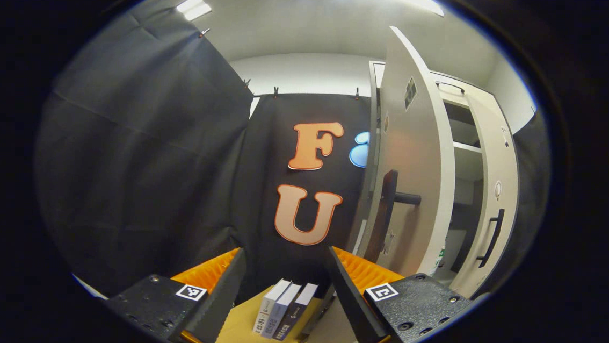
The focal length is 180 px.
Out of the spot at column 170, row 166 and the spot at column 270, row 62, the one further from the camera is the spot at column 270, row 62.
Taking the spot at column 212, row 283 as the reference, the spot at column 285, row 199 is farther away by 0.788 meters.
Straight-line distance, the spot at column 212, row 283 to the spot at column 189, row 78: 0.788 meters.
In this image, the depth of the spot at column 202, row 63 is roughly 0.532 meters.
